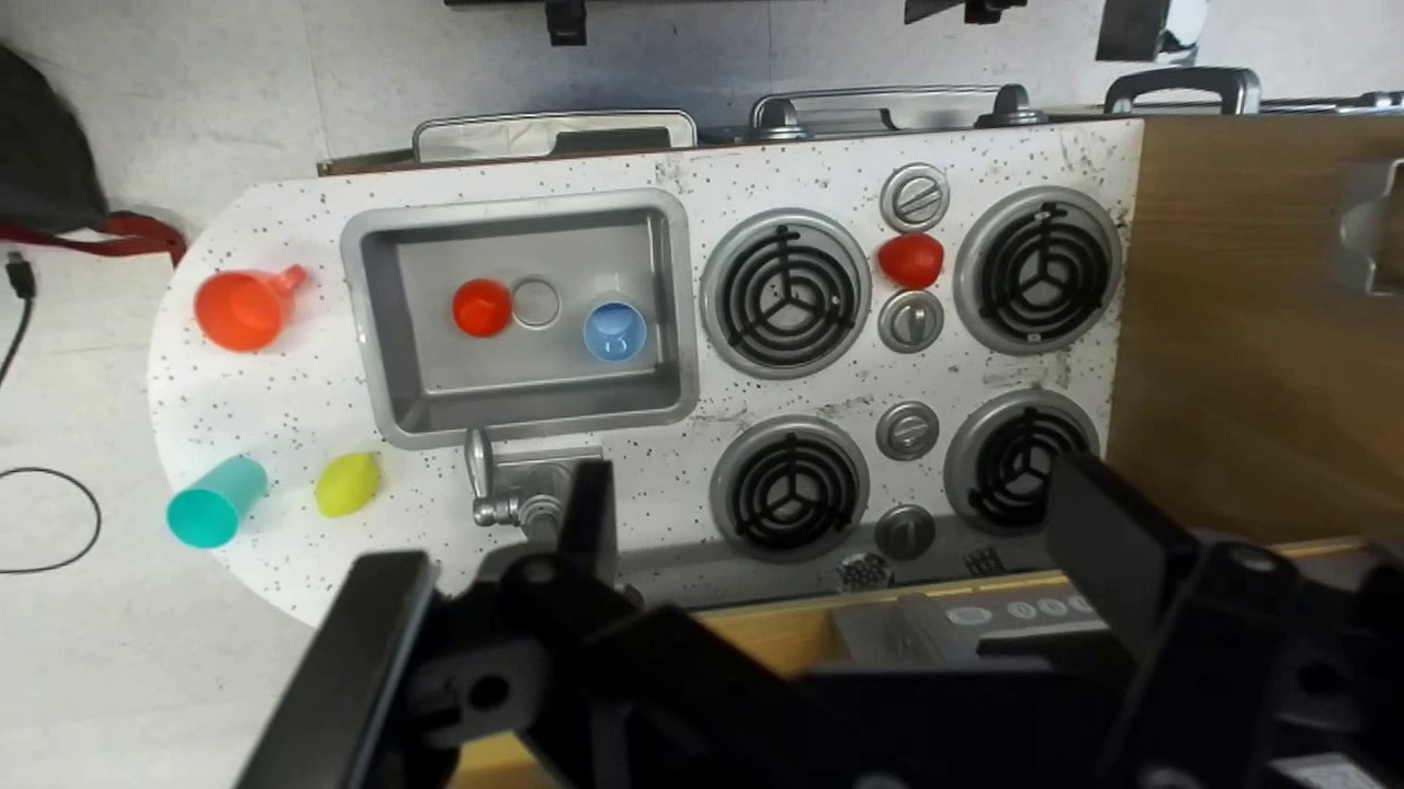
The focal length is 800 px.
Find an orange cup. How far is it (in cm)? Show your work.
Pixel: (241, 297)
Endpoints: (248, 270), (255, 350)
Apparent span = √((255 - 248)² + (350 - 270)²) = 80 px
True span ≈ 5.4 cm
Depth = focal length · true span / apparent span = 800 · 5.4 / 80 = 54.0 cm
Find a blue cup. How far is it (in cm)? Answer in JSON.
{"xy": [206, 511], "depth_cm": 55.8}
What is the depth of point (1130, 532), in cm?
13.3
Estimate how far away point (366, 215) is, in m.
0.57
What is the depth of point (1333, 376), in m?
0.46
